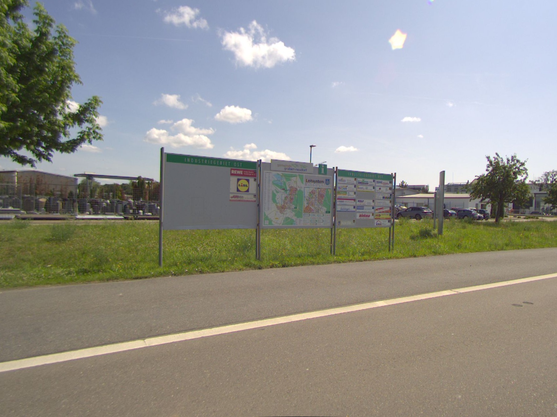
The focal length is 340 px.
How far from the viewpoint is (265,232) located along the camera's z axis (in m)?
12.3

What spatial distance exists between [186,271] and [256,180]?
3.03m

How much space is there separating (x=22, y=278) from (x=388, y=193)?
10243mm

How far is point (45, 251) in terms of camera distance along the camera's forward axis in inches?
341

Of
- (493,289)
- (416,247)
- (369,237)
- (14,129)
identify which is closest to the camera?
(493,289)

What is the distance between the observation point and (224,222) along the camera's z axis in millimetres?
9230

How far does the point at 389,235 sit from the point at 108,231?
1052 cm

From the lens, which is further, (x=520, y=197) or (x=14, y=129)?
(x=520, y=197)

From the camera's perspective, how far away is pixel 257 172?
9.55 metres

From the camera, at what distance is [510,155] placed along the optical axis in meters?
26.3

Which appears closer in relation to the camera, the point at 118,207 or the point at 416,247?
the point at 416,247

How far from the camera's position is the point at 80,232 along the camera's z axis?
1086cm

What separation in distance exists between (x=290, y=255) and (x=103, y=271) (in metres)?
4.58

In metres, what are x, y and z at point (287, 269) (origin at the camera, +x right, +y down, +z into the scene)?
(0.24, 1.45, 8.46)

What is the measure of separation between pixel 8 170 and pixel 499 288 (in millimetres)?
84260

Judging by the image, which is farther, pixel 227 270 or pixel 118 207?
pixel 118 207

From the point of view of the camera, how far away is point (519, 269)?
858cm

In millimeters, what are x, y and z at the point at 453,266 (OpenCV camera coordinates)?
(4784, 1529, 9059)

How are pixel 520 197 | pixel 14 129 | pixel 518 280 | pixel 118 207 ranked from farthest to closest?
pixel 118 207 → pixel 520 197 → pixel 14 129 → pixel 518 280

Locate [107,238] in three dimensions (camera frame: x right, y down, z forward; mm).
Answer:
(-4862, 817, 10159)

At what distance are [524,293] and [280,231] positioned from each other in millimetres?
8514

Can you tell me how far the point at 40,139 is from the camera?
10005 millimetres

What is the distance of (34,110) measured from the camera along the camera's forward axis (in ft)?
29.9
